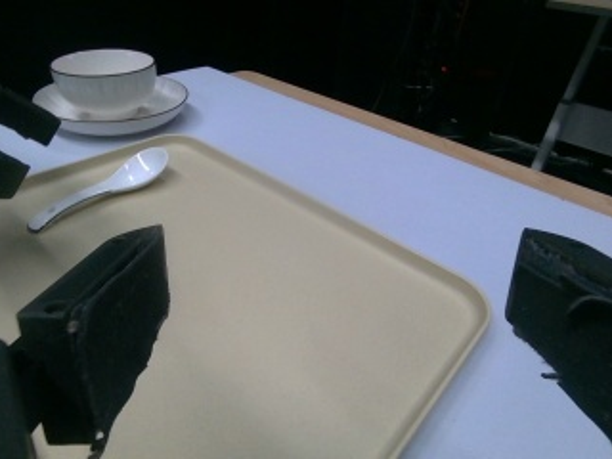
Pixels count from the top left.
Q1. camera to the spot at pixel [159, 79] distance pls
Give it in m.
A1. ~0.558 m.

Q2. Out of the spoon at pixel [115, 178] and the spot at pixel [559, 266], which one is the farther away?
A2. The spoon at pixel [115, 178].

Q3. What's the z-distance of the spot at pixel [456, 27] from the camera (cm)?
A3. ~186.6 cm.

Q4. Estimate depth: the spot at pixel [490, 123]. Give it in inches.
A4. ~76.9 in.

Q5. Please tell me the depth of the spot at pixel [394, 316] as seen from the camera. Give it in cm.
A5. ~28.2 cm.

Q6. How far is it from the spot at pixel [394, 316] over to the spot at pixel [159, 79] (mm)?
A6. ~461 mm.

